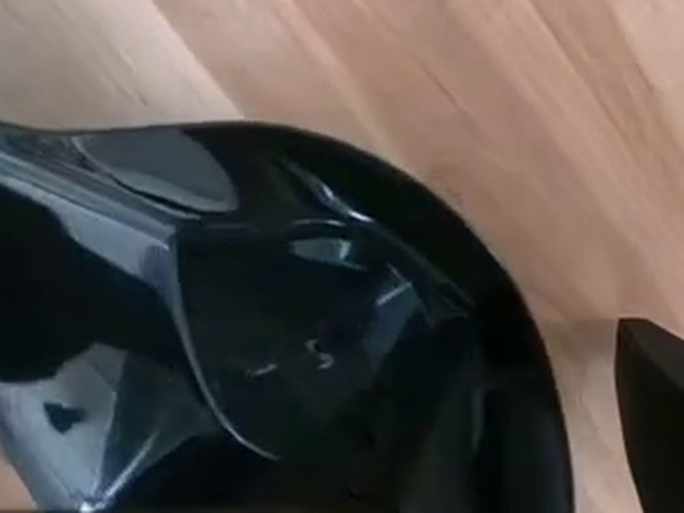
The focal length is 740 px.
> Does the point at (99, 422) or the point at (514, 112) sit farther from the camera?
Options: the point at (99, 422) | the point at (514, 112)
the point at (99, 422)
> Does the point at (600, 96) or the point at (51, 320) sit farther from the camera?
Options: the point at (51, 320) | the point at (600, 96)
the point at (51, 320)
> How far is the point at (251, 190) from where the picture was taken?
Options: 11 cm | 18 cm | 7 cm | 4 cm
11 cm
